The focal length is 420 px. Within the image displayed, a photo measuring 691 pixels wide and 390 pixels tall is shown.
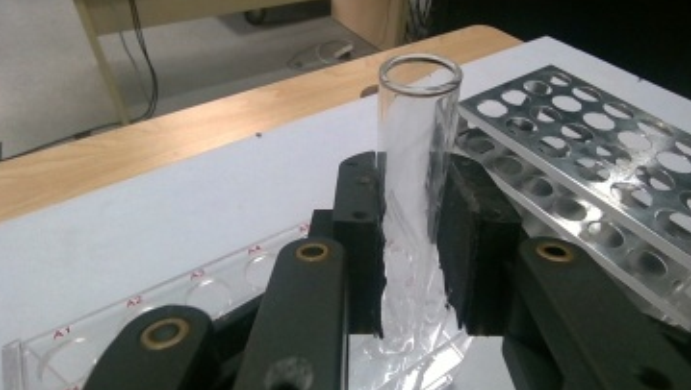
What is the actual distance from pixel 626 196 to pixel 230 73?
5.895 feet

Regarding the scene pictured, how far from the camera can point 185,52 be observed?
76.53 inches

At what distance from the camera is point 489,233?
75mm

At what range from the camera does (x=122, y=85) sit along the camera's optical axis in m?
1.68

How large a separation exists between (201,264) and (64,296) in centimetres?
7.5

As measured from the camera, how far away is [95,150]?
1.208 feet

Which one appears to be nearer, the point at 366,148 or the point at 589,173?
the point at 589,173

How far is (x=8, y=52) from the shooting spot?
195.3 centimetres

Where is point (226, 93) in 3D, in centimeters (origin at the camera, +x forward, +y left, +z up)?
(168.4, 47.6, 41.0)

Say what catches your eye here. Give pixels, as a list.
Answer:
- clear acrylic tube rack (630, 183)
- clear glass test tube (414, 173)

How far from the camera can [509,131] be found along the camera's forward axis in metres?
0.24

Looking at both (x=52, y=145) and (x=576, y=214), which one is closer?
(x=576, y=214)

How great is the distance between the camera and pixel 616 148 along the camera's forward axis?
0.23 meters

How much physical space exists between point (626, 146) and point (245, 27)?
2217mm

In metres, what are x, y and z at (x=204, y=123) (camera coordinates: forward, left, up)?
(0.400, 0.133, 0.068)

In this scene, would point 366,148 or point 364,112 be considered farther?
point 364,112

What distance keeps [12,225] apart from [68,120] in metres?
1.57

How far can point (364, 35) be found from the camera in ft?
6.64
